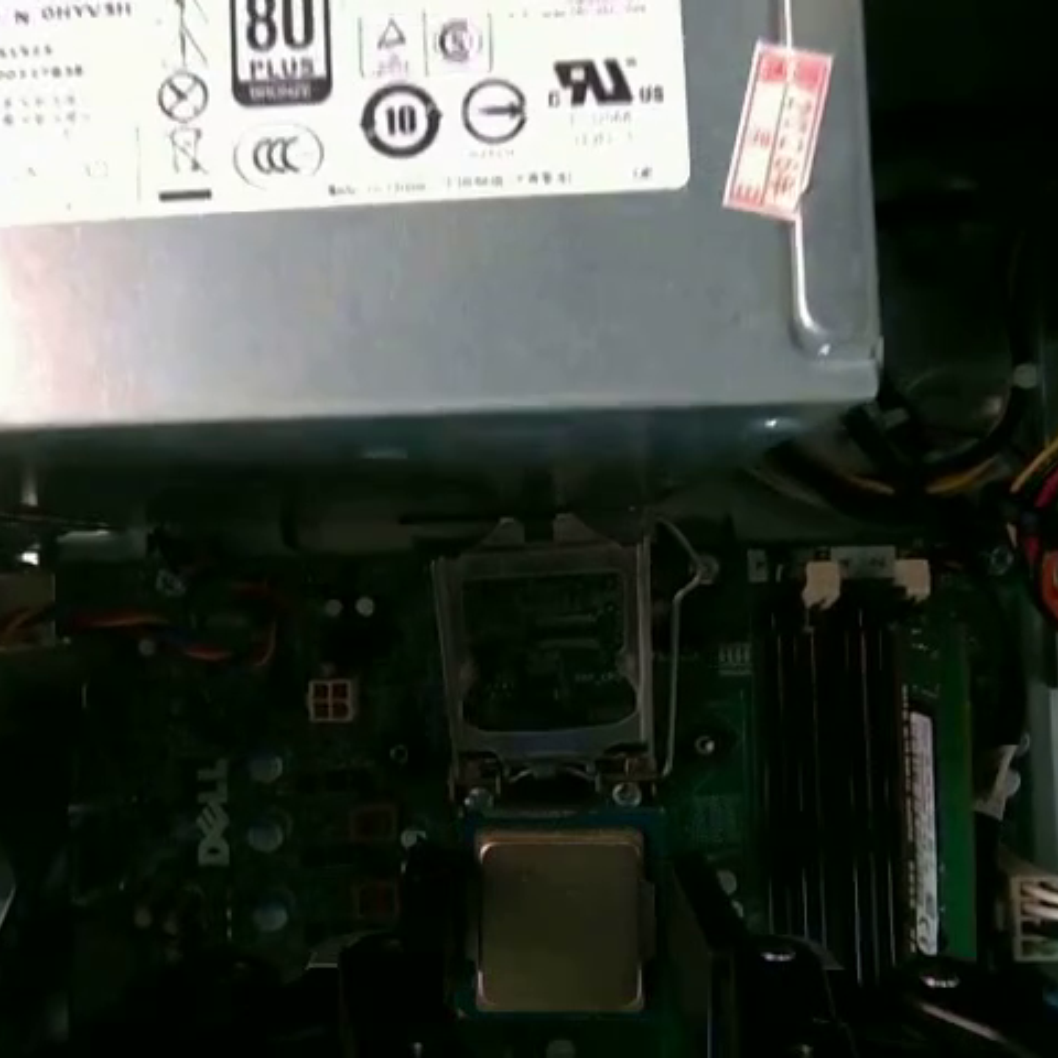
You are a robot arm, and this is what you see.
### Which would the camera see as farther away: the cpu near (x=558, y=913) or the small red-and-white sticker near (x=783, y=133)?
It would be the cpu.

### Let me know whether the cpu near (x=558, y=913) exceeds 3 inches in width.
Nope

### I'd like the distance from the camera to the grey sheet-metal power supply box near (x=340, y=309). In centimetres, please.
It's 7.5 centimetres away.

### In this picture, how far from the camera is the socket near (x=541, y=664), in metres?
That's 0.215 metres.

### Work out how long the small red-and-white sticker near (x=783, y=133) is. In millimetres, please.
I'd say 15 millimetres.

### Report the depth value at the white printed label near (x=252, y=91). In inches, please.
About 3.0 inches.

